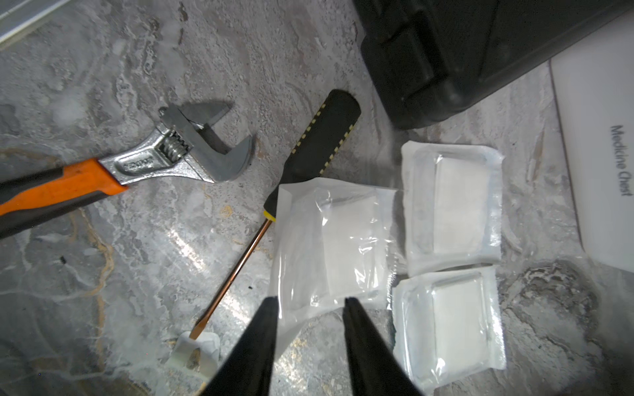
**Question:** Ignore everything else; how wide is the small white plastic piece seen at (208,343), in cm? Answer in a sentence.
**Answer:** I'd estimate 3.1 centimeters.

